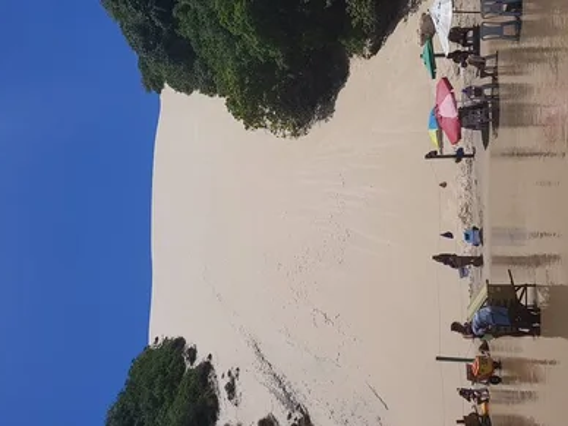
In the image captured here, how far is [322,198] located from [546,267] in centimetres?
1252

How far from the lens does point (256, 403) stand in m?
26.1

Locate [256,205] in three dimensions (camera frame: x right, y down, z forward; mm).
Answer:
(-977, -265, 29362)

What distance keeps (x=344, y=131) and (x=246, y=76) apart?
326 cm

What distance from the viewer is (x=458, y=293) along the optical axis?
1713 cm

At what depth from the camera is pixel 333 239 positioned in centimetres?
2357

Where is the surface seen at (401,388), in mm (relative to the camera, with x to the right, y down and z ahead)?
(2740, 4087, 18660)

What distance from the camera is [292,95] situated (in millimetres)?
24492

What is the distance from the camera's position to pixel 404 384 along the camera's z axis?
18547 mm

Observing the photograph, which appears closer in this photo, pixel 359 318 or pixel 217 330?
pixel 359 318

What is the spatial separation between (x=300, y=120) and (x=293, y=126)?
0.35m

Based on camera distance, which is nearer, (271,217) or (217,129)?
(271,217)

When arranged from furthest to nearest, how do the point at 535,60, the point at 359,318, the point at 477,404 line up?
the point at 359,318, the point at 477,404, the point at 535,60

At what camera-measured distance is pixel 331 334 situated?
74.6 feet

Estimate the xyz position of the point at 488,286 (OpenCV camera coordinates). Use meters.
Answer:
(3.41, 1.22, 13.33)

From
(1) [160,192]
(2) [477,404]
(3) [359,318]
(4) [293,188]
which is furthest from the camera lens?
(1) [160,192]

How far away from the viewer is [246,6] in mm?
21304

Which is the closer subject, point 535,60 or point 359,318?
point 535,60

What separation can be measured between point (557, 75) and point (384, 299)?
891 cm

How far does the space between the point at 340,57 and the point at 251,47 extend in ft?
8.85

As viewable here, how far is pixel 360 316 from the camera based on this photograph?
69.1 ft

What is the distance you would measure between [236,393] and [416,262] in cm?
1135

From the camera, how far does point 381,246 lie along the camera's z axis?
20.4m
